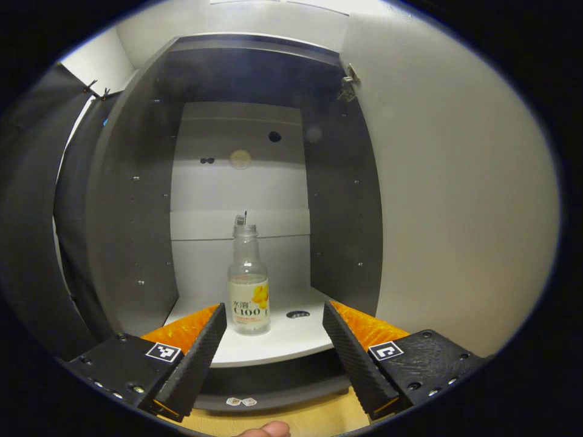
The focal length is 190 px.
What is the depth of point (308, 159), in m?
0.488
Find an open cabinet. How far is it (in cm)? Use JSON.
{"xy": [135, 200], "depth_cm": 22.0}
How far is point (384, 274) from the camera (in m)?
0.239
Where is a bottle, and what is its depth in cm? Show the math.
Pixel: (248, 285)
Edge pixels: (228, 274), (267, 272)
Size in the image = sqrt((267 - 228)**2 + (274 - 272)**2) = 39 px
True size ~ 5.9 cm
Distance = focal length * true size / size in the image = 190 * 5.9 / 39 = 28.7 cm
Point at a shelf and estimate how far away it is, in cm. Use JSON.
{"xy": [280, 343], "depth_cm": 23.9}
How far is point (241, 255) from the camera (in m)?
0.288
